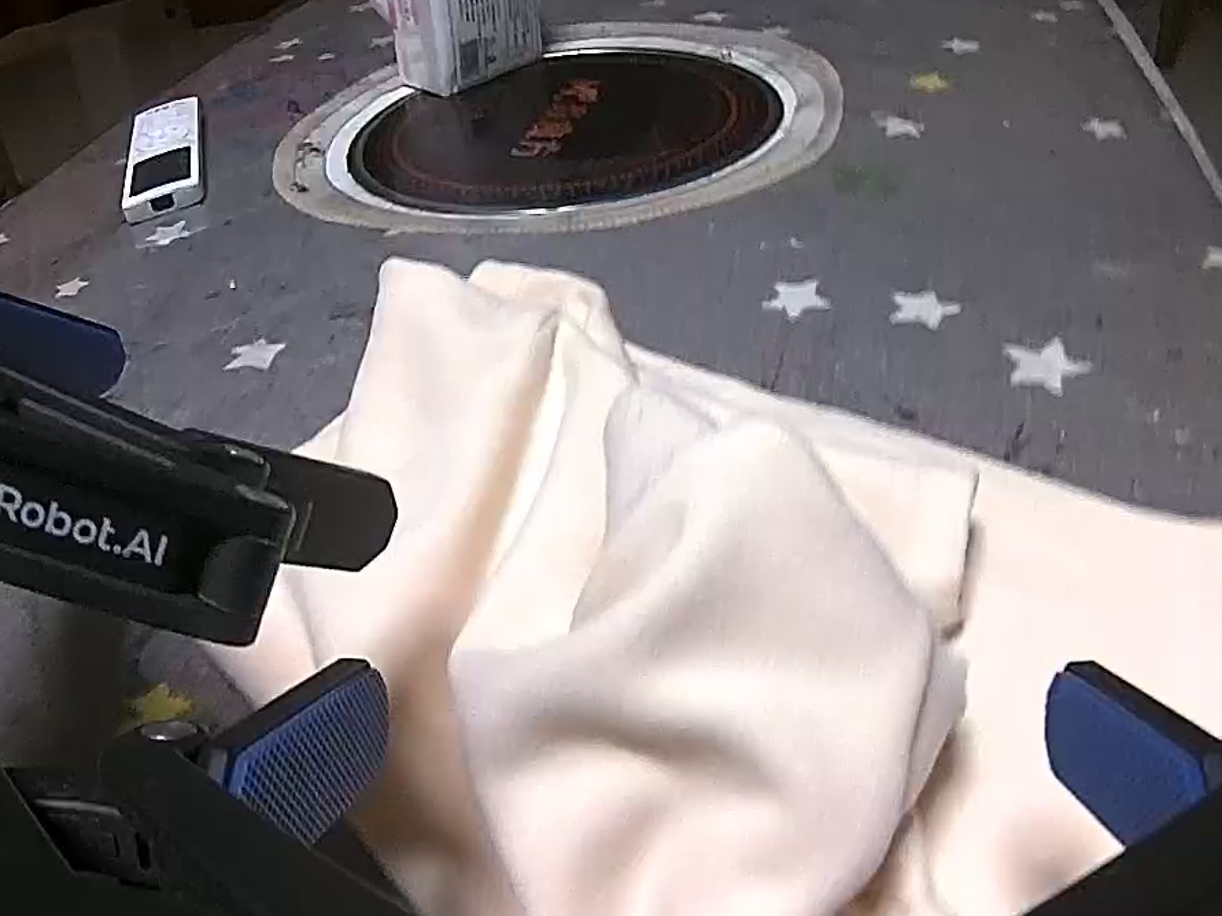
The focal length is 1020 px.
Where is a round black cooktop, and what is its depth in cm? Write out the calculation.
Position in the image: (597, 126)
Edge pixels: (349, 157), (780, 103)
Apparent size = sqrt((780 - 349)^2 + (157 - 103)^2) = 434 px
True size: about 23.7 cm
Depth = focal length * true size / apparent size = 1020 * 23.7 / 434 = 55.7 cm
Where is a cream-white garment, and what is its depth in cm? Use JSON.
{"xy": [719, 658], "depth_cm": 16.0}
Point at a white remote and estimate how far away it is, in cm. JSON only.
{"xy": [163, 176], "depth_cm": 48.0}
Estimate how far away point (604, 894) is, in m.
0.166
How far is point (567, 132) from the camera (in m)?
0.529
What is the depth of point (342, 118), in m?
0.561
